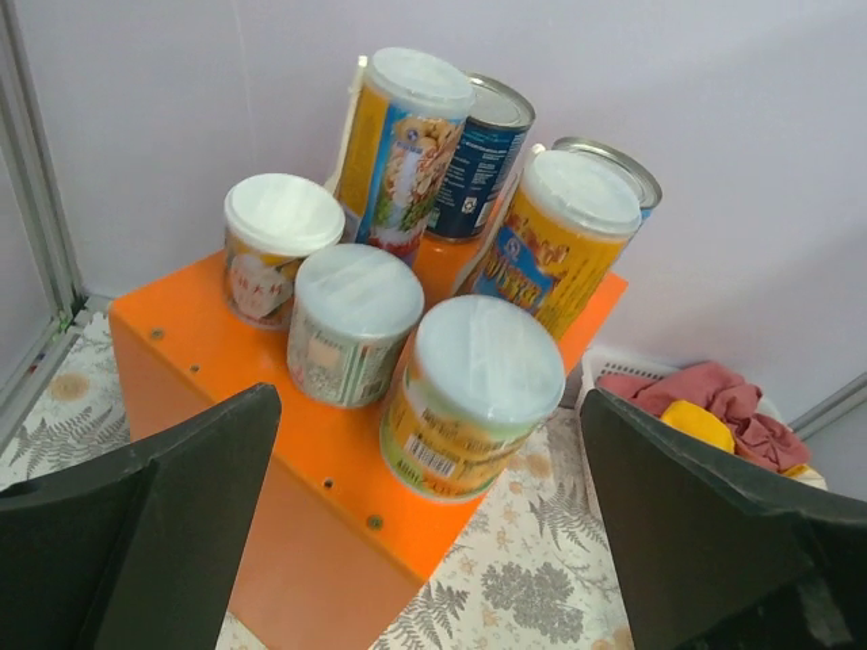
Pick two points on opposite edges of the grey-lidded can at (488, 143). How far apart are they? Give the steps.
True size ≈ 12.6 cm
Edges: (462, 239), (505, 85)
Size in the image = √((505 - 462)² + (239 - 85)²) = 160 px
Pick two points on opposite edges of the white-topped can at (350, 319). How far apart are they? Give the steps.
True size ≈ 9.0 cm
Edges: (323, 401), (374, 248)
Size in the image = √((374 - 323)² + (401 - 248)²) = 161 px
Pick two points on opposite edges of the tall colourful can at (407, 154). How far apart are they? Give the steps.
True size ≈ 6.2 cm
Edges: (351, 133), (446, 169)
Size in the image = √((446 - 351)² + (169 - 133)²) = 102 px
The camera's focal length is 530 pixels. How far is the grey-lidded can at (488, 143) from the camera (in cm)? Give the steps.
Distance from the camera = focal length · true size / size in the image = 530 · 12.6 / 160 = 41.7 cm
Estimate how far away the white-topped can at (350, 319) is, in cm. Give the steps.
Distance from the camera = focal length · true size / size in the image = 530 · 9.0 / 161 = 29.6 cm
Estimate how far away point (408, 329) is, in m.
0.274
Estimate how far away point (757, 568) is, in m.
0.067
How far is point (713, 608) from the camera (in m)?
0.078
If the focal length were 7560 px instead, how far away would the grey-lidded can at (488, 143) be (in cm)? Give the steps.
Distance from the camera = focal length · true size / size in the image = 7560 · 12.6 / 160 = 595.4 cm
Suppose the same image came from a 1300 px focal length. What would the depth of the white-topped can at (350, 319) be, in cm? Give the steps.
Distance from the camera = focal length · true size / size in the image = 1300 · 9.0 / 161 = 72.7 cm
